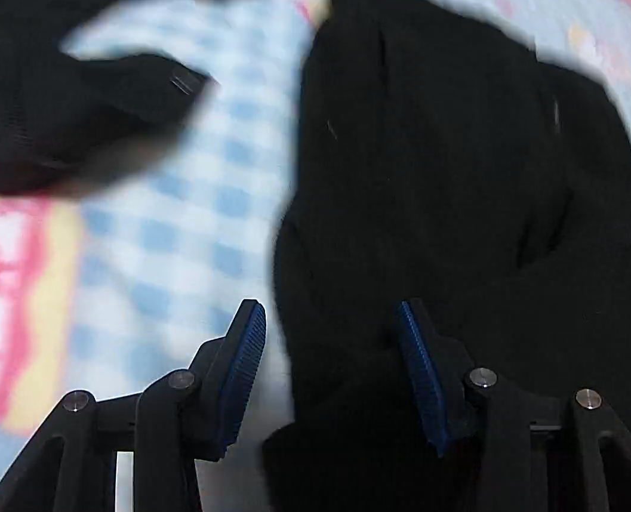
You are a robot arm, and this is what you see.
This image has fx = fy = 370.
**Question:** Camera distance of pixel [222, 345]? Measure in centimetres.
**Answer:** 9.6 centimetres

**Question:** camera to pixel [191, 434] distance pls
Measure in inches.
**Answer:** 2.6 inches

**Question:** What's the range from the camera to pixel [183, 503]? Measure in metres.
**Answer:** 0.047 metres

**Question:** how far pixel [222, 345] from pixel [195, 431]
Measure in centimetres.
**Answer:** 3.1 centimetres

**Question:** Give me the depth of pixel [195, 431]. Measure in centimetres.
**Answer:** 6.7 centimetres

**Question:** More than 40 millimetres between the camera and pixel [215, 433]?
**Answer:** yes

